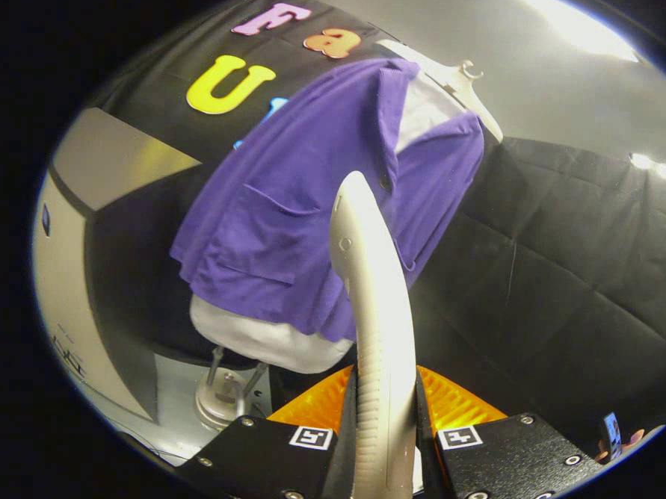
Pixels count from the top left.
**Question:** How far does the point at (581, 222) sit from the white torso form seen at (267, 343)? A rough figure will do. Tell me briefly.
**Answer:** Roughly 76 centimeters.

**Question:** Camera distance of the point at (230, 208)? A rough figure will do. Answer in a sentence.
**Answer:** It's 27 centimeters away.

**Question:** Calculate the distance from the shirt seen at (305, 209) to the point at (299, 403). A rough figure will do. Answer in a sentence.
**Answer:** My estimate is 23 centimeters.

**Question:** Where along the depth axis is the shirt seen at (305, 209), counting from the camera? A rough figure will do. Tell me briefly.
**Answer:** About 28 centimeters from the camera.

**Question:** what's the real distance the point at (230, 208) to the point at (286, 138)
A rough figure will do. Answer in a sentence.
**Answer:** My estimate is 11 centimeters.

